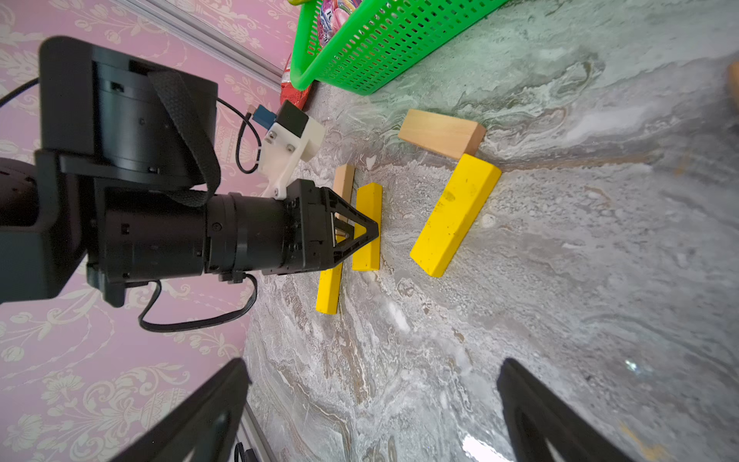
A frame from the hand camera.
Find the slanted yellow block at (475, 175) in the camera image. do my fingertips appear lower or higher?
Lower.
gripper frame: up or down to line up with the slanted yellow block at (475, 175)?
Up.
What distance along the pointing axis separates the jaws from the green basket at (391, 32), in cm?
Approx. 22.7 cm.
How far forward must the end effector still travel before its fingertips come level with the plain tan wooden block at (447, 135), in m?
Approx. 0.166 m.
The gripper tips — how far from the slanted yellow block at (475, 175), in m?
Approx. 0.150 m.
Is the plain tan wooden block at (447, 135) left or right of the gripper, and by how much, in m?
Right by 0.064 m.
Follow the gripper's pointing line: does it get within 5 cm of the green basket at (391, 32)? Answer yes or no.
No.
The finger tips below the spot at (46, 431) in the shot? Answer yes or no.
No.
